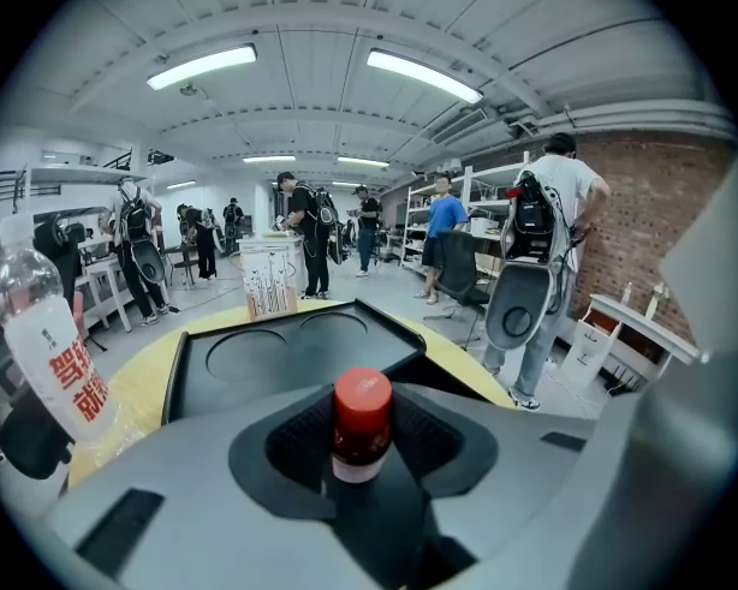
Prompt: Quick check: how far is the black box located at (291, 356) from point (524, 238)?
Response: 113 cm

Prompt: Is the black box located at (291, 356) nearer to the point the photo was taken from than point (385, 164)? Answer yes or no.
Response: yes

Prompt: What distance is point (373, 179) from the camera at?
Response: 483 cm

